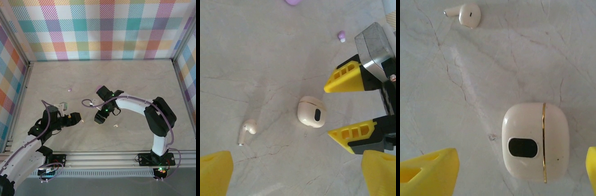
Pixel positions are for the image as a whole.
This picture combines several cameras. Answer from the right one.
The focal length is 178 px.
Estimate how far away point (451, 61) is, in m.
0.145
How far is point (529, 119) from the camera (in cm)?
11.4
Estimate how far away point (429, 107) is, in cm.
15.3
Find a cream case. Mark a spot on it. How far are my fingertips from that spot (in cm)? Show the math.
Where the fingertips would meet: at (521, 157), depth ≈ 9.3 cm
Cream case: at (535, 130), depth ≈ 11.1 cm
Ahead = object depth − fingertip depth = 11.1 − 9.3 = 1.8 cm
Right of the fingertips ≈ 0.9 cm
Down from the fingertips ≈ -1.0 cm
Straight-line distance = √(ahead² + right² + down²) = √(1.8² + 0.9² + (-1.0)²) = 2.2 cm
